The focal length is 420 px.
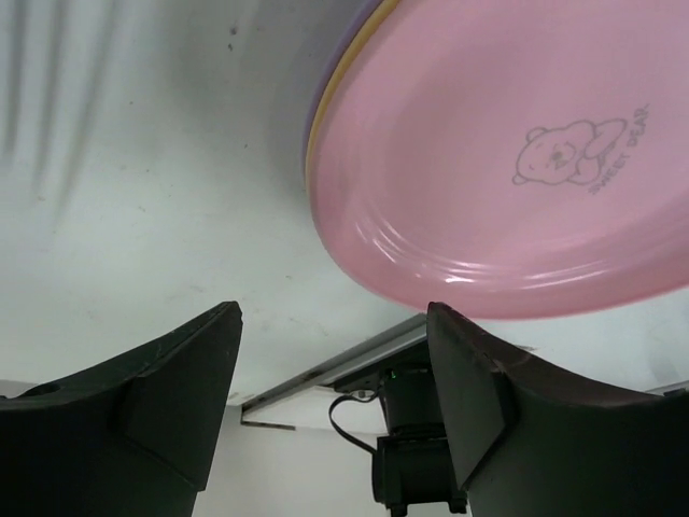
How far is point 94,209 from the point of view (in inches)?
8.24

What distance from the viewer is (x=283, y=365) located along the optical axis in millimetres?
430

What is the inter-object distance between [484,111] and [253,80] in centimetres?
8.4

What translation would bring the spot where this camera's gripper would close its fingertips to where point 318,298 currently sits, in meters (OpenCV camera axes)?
(-0.016, 0.009, 0.157)

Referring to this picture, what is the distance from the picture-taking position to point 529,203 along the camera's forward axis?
0.189 metres

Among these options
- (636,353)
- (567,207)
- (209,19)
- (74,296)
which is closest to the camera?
(209,19)

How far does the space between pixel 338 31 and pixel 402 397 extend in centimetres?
33.9

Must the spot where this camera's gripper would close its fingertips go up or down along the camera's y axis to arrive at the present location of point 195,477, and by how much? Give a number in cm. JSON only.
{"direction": "down", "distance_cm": 3.8}

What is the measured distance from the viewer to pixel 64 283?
10.62 inches

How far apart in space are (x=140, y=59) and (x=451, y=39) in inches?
4.10

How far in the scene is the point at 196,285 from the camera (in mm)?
281

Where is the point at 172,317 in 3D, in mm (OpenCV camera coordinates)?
(-134, 40, 321)

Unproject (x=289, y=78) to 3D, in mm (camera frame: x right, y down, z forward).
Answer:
(-21, -68, 153)

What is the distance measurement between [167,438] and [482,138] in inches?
5.54

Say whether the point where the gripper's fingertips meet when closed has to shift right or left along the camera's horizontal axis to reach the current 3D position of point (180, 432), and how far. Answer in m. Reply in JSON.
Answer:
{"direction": "left", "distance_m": 0.033}

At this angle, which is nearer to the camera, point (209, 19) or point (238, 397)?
point (209, 19)

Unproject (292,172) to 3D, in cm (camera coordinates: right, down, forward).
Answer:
(-2.5, -4.2, 19.4)

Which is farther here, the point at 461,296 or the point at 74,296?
the point at 74,296

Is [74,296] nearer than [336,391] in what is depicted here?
Yes

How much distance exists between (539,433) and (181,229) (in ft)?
0.686

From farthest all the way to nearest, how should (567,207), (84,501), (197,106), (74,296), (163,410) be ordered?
(74,296), (567,207), (197,106), (163,410), (84,501)

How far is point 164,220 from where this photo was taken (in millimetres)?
220

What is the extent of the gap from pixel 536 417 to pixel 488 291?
0.565 ft

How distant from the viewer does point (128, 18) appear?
0.132 m

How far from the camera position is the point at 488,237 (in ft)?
0.676

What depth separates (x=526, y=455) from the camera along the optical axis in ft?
0.214

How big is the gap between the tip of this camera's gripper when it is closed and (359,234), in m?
0.044
